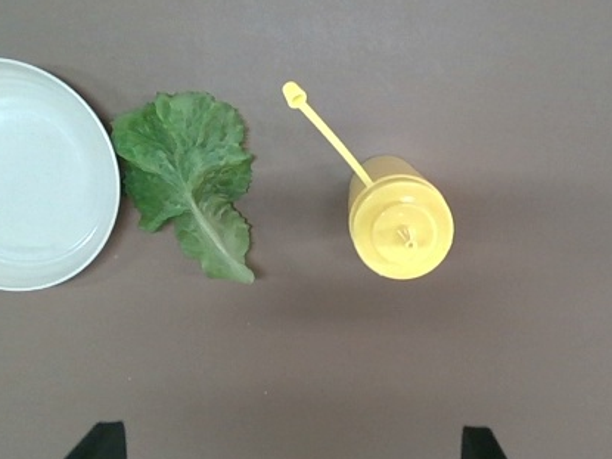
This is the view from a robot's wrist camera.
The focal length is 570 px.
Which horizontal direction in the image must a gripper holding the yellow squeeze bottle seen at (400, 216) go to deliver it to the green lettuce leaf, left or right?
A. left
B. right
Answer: A. left
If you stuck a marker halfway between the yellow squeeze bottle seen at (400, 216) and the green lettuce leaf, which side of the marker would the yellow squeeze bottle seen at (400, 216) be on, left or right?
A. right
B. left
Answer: A. right
